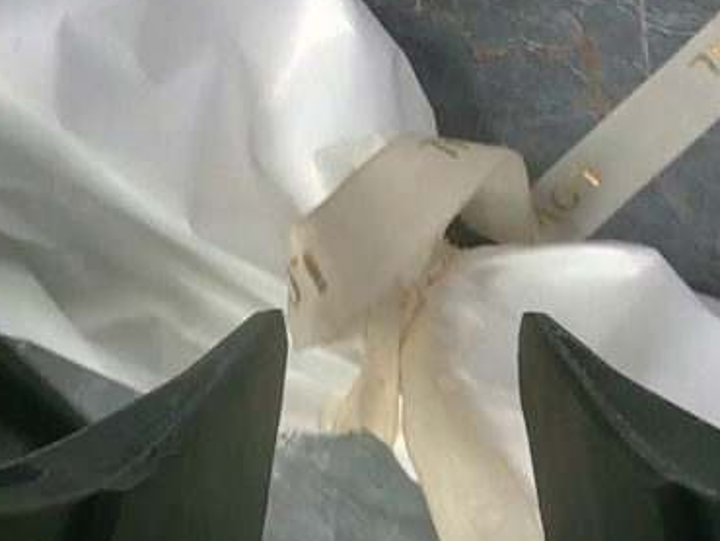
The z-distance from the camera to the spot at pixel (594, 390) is 10.1cm.
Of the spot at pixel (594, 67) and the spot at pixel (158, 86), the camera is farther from the spot at pixel (594, 67).
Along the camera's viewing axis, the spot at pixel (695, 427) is 8.8cm out.
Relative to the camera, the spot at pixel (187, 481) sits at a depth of 8.5cm.
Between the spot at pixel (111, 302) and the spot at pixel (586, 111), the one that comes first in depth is the spot at pixel (111, 302).
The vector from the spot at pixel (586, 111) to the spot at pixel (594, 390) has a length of 17.0cm.
